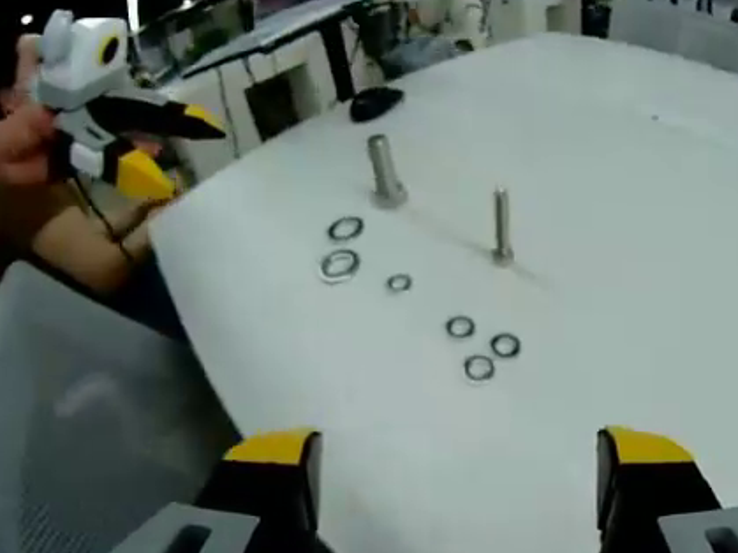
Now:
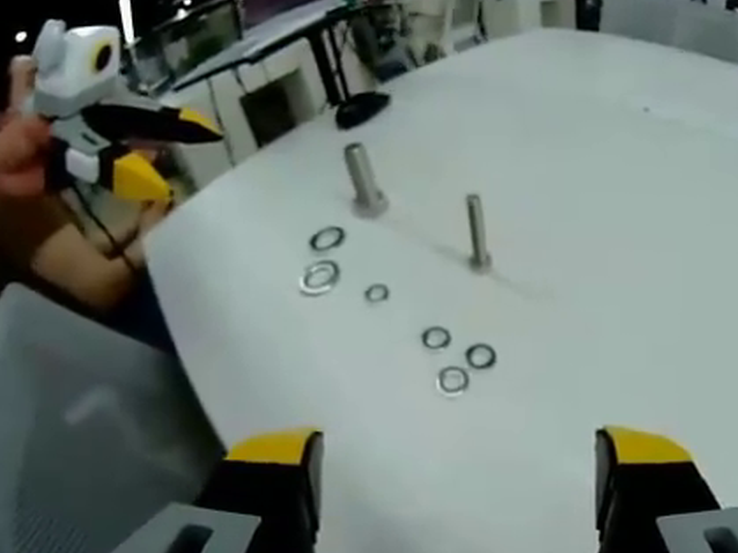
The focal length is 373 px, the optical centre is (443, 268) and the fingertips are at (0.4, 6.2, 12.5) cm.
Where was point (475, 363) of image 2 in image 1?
[500, 351]
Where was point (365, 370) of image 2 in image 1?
[388, 358]
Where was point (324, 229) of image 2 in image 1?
[343, 219]
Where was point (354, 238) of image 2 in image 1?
[374, 229]
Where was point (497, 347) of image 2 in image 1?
[521, 337]
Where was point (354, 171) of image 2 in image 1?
[377, 163]
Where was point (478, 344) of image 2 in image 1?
[502, 333]
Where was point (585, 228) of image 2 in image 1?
[601, 225]
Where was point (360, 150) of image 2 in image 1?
[383, 142]
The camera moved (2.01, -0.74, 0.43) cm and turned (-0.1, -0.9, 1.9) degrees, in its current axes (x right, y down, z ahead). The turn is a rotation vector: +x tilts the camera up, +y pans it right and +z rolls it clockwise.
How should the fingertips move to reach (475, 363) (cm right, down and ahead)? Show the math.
Same point in image 1: (500, 351)
Lens distortion: small
With the camera's turn undone = (500, 351) rotated by (0.1, 0.9, -1.9) degrees = (509, 348)
Parallax in x = 509 - 475 = 34 px
Pixels from centre = 509 - 443 = 66 px
Depth = (focal length * move right - pixels from centre * move ahead) / parallax = (373 * 2.01 - 66 * 0.43) / 34 = (749.73 - 28.38) / 34 = 721.35 / 34 = 21.2 cm
Right of the camera = (x - centre x) * depth / focal length = (475 - 443) * 21.2 / 373 = 1.8 cm
Down from the camera = (y - centre y) * depth / focal length = (363 - 268) * 21.2 / 373 = 5.4 cm
From the fingertips = (right, down, depth) - fingertips = (1.8, 5.4, 21.2) - (0.4, 6.2, 12.5) = (1.4, -0.8, 8.7) cm
Between the fingers? no
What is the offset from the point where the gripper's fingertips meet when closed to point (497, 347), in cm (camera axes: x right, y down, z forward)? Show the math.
Same point in image 1: (521, 337)
Lens distortion: small
With the camera's turn undone = (521, 337) rotated by (0.1, 0.9, -1.9) degrees = (529, 334)
Parallax in x = 529 - 497 = 32 px
Pixels from centre = 529 - 443 = 86 px
Depth = (focal length * move right - pixels from centre * move ahead) / parallax = (373 * 2.01 - 86 * 0.43) / 32 = (749.73 - 36.98) / 32 = 712.75 / 32 = 22.3 cm
Right of the camera: about 3.3 cm
Down from the camera: about 4.9 cm
From the fingertips = (right, down, depth) - fingertips = (3.3, 4.9, 22.3) - (0.4, 6.2, 12.5) = (2.9, -1.3, 9.8) cm
Between the fingers? no
